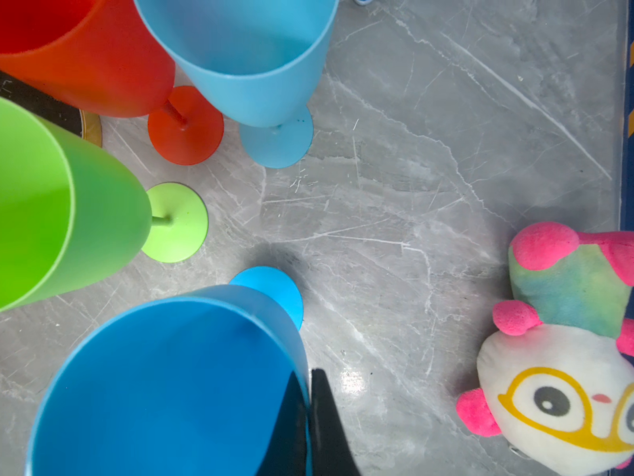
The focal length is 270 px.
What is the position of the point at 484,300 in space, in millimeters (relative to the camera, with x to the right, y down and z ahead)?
(175, 61, 284)

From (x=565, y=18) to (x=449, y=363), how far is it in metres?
0.364

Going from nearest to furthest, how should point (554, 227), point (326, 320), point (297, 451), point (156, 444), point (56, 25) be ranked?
point (297, 451) → point (156, 444) → point (56, 25) → point (554, 227) → point (326, 320)

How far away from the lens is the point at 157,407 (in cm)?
11.3

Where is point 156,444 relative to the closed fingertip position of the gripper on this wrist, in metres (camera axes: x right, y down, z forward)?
(-0.062, 0.027, 0.009)

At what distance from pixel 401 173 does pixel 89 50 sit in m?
0.250

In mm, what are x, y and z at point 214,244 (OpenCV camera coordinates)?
(-104, 5, 269)

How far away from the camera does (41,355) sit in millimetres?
261

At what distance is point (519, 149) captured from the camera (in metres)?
0.285

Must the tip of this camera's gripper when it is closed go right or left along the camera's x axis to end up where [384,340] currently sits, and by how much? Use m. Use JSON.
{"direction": "right", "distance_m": 0.072}

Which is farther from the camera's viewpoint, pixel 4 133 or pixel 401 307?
pixel 401 307

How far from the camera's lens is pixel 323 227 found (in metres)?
0.274

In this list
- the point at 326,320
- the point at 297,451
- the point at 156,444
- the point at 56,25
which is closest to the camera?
the point at 297,451

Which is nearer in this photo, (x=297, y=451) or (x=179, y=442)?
(x=297, y=451)

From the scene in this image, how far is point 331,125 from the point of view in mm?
274

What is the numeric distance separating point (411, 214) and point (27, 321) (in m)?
0.398

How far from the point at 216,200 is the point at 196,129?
69 mm

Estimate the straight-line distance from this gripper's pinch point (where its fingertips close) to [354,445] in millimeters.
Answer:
239

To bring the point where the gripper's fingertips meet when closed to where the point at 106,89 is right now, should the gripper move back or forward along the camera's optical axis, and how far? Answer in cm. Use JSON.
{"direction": "forward", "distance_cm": 3.7}

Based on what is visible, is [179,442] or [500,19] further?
[500,19]

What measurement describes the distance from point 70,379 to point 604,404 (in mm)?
321

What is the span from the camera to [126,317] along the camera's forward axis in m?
0.083

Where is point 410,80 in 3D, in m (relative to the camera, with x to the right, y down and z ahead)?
(0.098, -0.154, 0.278)

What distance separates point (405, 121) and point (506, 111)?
10.8 cm

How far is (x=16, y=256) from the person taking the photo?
14.2cm

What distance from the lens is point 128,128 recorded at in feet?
0.862

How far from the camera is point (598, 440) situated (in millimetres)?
205
